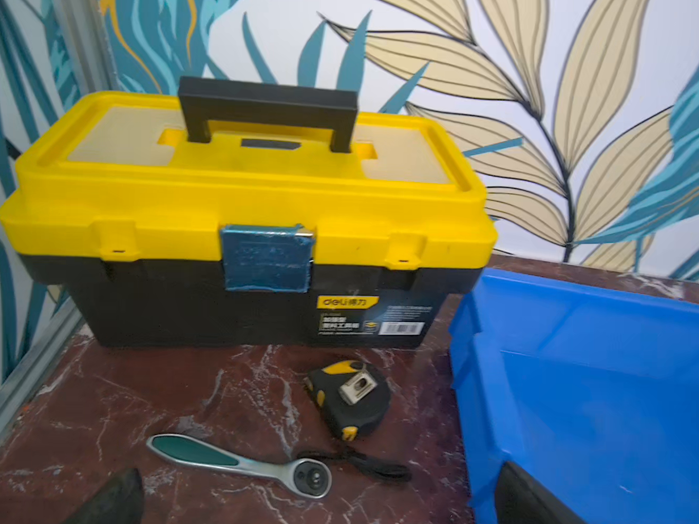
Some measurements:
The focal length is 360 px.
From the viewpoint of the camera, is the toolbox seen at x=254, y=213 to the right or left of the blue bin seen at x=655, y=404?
left

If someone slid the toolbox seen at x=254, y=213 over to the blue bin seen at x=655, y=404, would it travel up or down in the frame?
down

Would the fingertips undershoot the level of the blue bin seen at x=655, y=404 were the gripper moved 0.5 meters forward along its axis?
no

